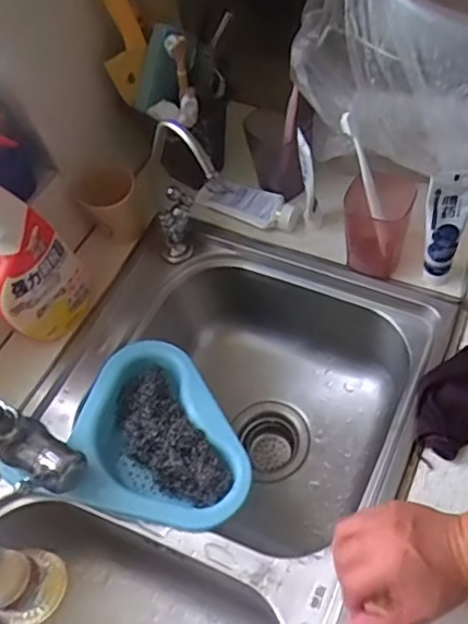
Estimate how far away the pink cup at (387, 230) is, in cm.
75.7
